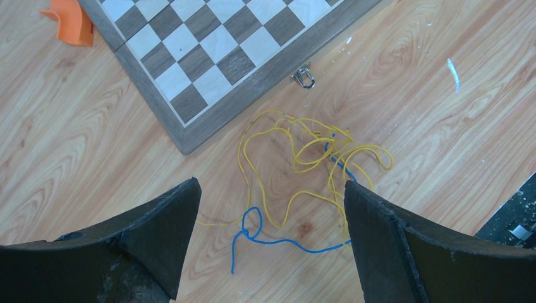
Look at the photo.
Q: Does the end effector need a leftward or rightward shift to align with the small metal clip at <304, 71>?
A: From what I can see, right.
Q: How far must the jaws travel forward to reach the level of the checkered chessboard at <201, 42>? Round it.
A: Close to 19 centimetres.
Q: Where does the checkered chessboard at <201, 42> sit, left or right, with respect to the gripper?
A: My answer: left.
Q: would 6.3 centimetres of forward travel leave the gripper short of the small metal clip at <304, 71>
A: Yes.
